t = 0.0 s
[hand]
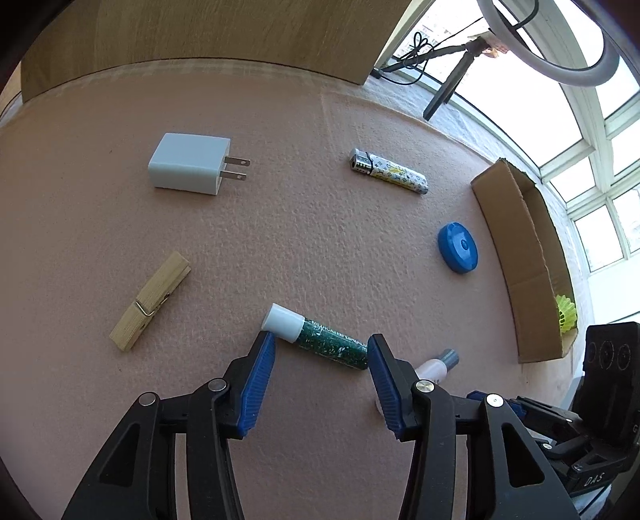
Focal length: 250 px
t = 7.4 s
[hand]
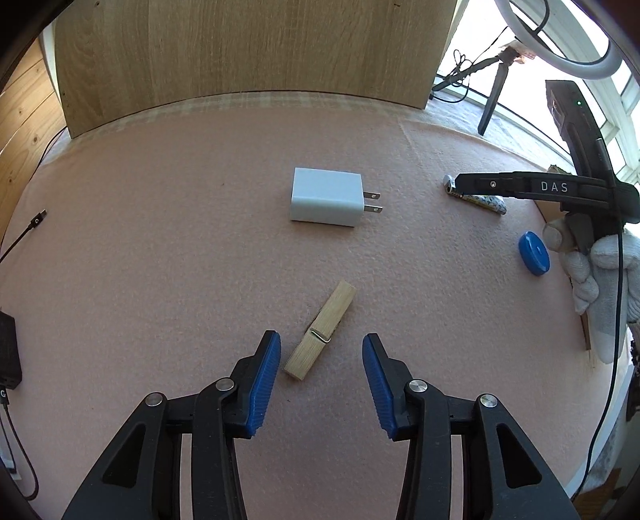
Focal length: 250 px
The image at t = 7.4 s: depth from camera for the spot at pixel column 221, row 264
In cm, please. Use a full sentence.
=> The camera is separated from the spot at pixel column 221, row 264 by 14.4 cm.
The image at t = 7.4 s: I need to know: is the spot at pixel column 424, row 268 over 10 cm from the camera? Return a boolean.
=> True
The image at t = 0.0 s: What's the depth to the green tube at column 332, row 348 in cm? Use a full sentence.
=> The image puts the green tube at column 332, row 348 at a depth of 12.6 cm.
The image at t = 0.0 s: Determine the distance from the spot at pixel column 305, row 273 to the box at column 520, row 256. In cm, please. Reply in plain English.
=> Straight-line distance, the spot at pixel column 305, row 273 to the box at column 520, row 256: 25.3 cm.
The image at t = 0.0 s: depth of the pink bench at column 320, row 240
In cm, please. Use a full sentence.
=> The image puts the pink bench at column 320, row 240 at a depth of 16.0 cm.
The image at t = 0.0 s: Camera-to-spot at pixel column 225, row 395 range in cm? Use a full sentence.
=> The distance from the camera to the spot at pixel column 225, row 395 comes out to 7.2 cm.
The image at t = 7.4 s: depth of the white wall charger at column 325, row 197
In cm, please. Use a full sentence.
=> The distance between the lens and the white wall charger at column 325, row 197 is 14.9 cm.
